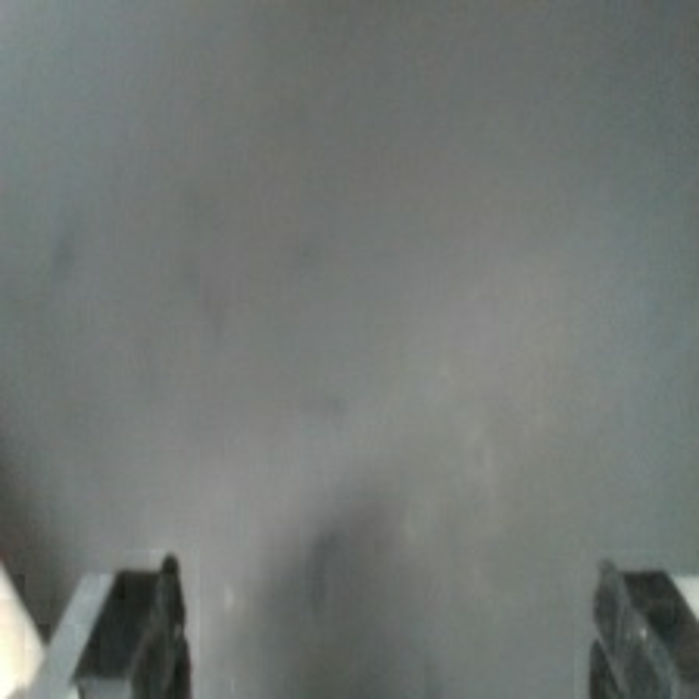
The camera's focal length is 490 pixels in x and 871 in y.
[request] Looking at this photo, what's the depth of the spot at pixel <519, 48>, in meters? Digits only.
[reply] 0.142
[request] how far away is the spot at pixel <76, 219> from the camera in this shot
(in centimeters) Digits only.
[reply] 14.6
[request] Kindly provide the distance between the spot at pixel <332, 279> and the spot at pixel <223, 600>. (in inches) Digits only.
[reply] 3.2
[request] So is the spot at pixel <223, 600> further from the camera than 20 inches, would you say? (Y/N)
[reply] N.
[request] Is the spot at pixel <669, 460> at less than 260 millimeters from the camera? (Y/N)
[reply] Y.
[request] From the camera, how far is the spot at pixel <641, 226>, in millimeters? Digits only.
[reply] 157
